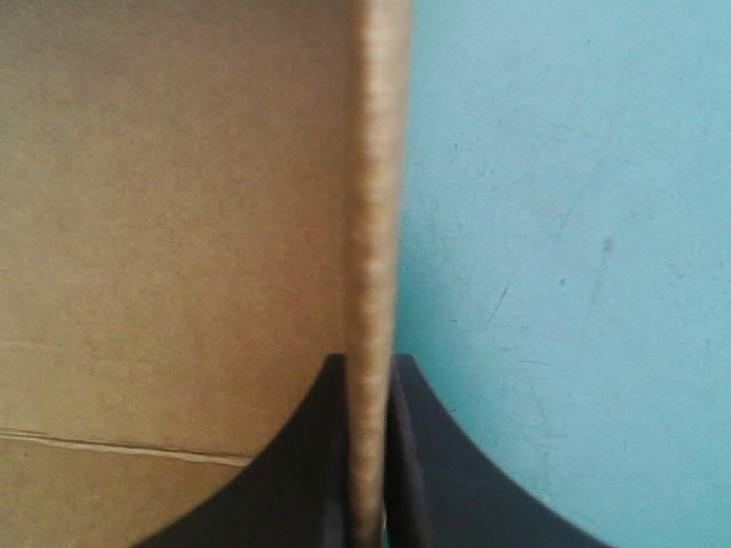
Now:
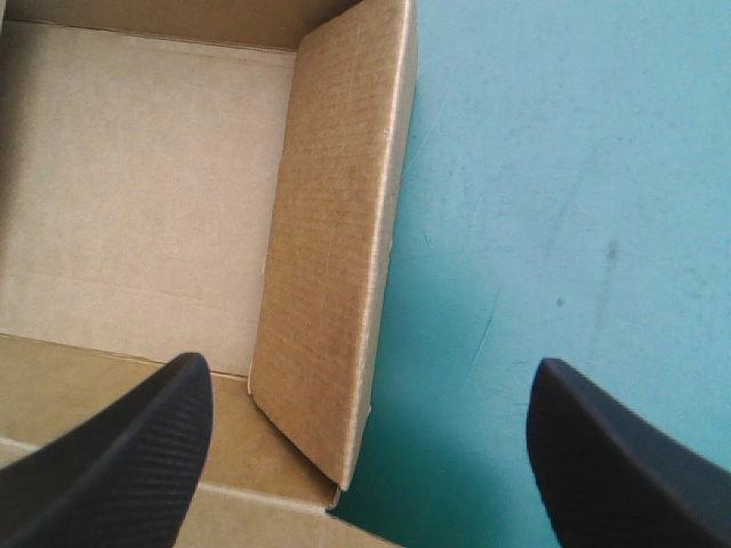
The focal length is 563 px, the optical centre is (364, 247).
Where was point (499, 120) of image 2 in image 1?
[524, 138]
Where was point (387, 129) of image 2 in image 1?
moved
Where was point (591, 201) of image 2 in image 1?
[593, 205]
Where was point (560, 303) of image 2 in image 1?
[562, 282]
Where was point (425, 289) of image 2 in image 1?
[454, 263]
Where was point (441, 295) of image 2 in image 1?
[467, 268]
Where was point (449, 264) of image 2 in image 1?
[475, 245]
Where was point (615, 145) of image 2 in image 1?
[614, 164]
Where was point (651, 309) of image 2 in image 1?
[637, 294]
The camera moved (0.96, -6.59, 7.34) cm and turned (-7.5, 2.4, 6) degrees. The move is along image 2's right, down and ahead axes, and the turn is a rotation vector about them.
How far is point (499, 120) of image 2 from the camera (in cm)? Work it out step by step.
Match in image 1: (524, 138)
Lens distortion: small
Without the rotation = (524, 138) rotated by (7.5, -2.4, -6) degrees = (488, 45)
Disparity in y = 45 - 120 = -75 px
Pixels from centre = 45 - 247 = -202 px
Depth = (focal length · move down - pixels from centre · move ahead) / disparity = (563 · (-6.59) - (-202) · 7.34) / (-75) = (-3710.17 - (-1482.68)) / (-75) = -2227.49 / (-75) = 29.7 cm
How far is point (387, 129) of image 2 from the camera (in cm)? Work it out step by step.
Match in image 1: it moved, so can't triangulate
Estimated depth ≈ 19.5 cm
